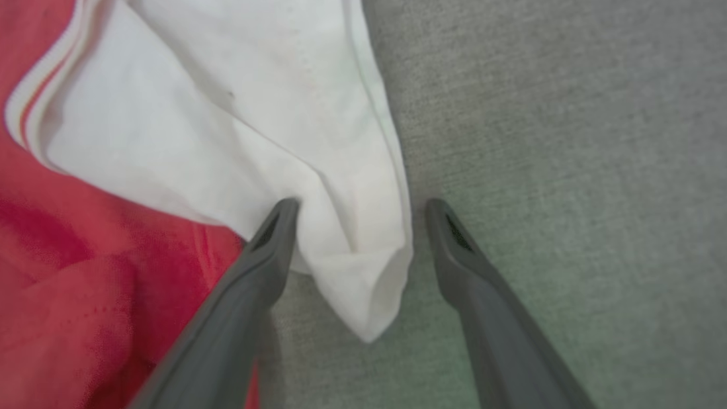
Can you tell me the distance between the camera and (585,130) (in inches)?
3.71

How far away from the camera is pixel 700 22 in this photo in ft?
0.30

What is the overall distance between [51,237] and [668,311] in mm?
202

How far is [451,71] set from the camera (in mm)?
99

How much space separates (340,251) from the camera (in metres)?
0.10

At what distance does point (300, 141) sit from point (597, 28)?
0.10 metres

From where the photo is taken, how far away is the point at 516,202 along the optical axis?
96mm

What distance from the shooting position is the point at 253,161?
0.333ft

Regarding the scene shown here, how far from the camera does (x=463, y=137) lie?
9.9cm

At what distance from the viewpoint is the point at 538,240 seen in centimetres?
9.6

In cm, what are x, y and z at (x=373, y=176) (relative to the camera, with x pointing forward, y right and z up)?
(9.9, 0.3, 0.9)

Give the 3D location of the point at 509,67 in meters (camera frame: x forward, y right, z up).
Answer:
(0.097, 0.045, 0.042)

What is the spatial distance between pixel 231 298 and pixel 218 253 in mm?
36

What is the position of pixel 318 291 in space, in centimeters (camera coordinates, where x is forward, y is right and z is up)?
(10.5, -1.5, -2.8)

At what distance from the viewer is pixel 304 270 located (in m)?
0.10

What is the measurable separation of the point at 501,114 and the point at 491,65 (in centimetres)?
1.6

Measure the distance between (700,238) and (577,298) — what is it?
0.04 m

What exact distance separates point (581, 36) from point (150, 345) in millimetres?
168
